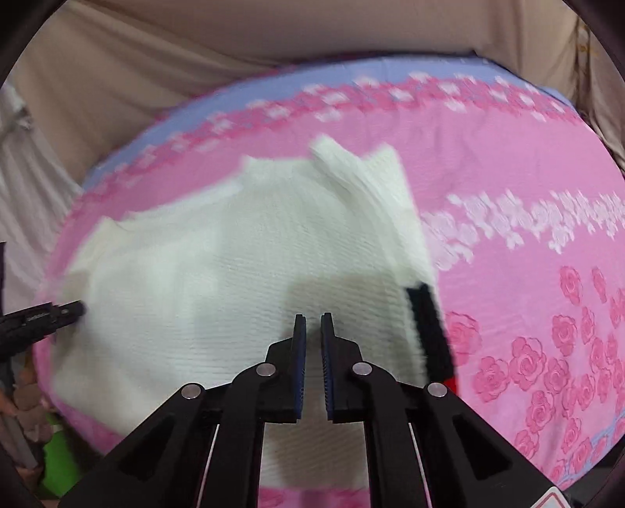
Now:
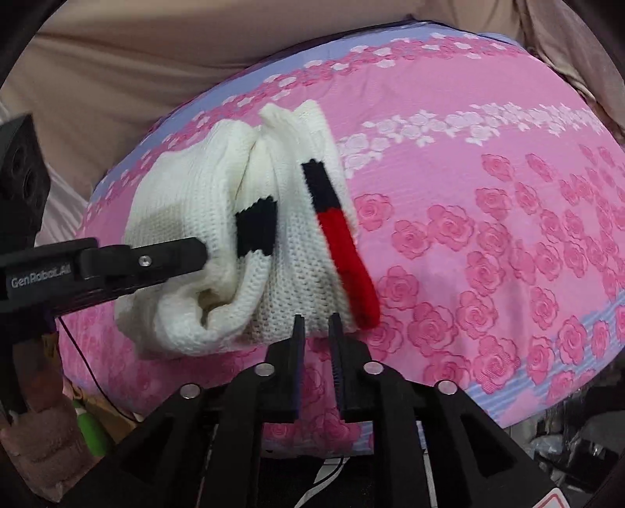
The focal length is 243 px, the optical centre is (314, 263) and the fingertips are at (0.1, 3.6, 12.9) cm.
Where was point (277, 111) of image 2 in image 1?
[343, 156]
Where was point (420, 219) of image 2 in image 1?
[504, 356]
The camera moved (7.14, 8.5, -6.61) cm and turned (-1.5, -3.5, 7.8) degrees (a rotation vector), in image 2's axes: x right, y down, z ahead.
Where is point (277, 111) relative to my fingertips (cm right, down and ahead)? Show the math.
Match in image 1: (343, 156)
Lens distortion: too large to triangulate
Estimated depth ~ 21.6 cm
Right of the camera ~ -3.8 cm
Down from the camera ~ -15.9 cm
Offset = (right, down, depth) - fingertips = (-3.8, -15.9, 21.6) - (0.1, 3.6, 12.9) = (-3.9, -19.5, 8.7) cm
Between the fingers? no
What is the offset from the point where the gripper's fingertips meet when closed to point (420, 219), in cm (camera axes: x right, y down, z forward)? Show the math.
Match in image 1: (504, 356)
Lens distortion: too large to triangulate
Estimated depth ~ 19.3 cm
Right of the camera ~ 9.1 cm
Down from the camera ~ -3.8 cm
Offset = (right, down, depth) - fingertips = (9.1, -3.8, 19.3) - (0.1, 3.6, 12.9) = (9.0, -7.4, 6.4) cm
Between the fingers? no
